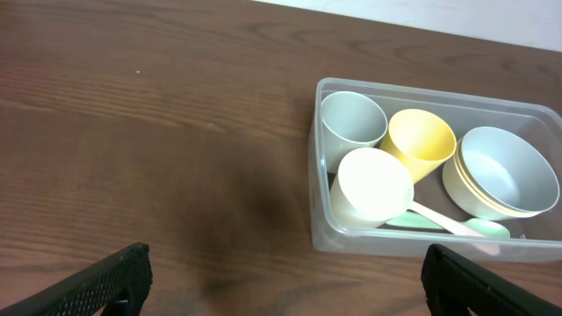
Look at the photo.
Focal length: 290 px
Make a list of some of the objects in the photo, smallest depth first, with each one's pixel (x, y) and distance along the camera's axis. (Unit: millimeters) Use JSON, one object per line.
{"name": "yellow cup", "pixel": [419, 139], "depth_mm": 339}
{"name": "mint green spoon", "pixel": [409, 219], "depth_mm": 347}
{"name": "white cup", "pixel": [351, 121], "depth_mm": 360}
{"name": "gray plastic bin", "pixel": [538, 238], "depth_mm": 367}
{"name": "light gray cup", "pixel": [501, 165], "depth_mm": 388}

